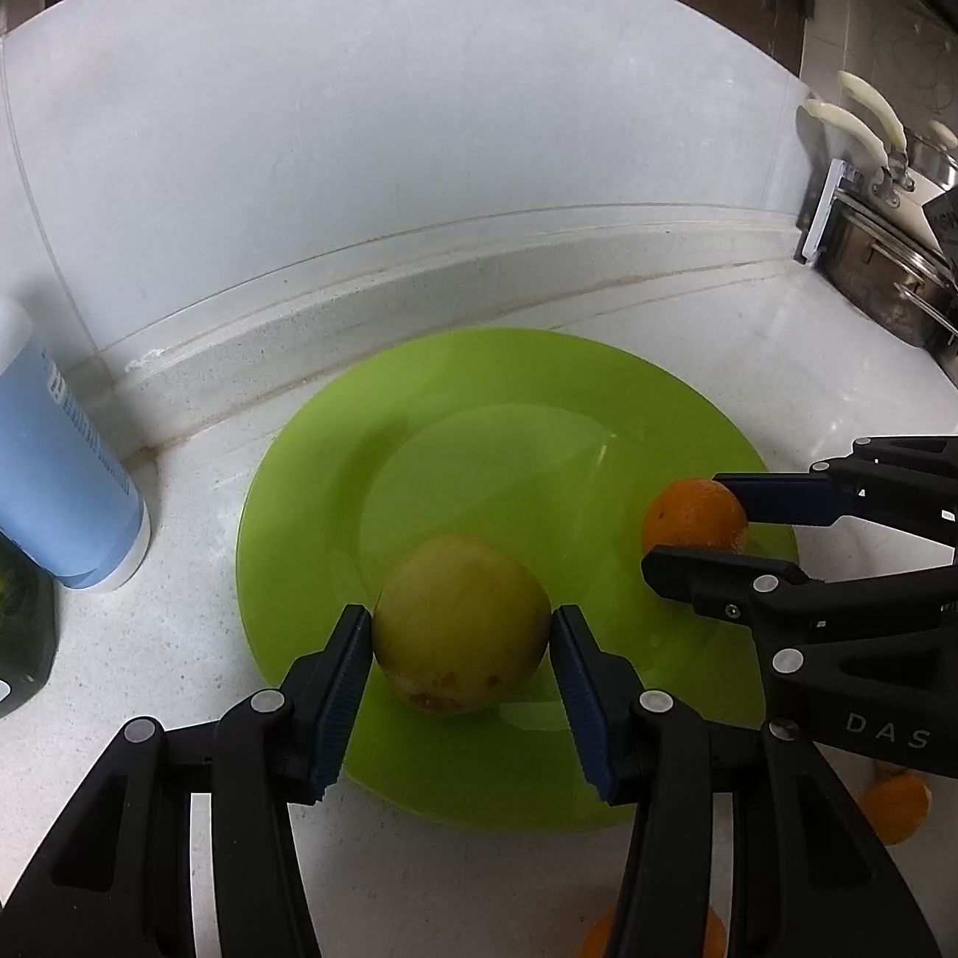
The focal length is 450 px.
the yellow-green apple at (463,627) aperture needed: 44 mm
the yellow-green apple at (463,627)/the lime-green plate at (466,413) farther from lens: the lime-green plate
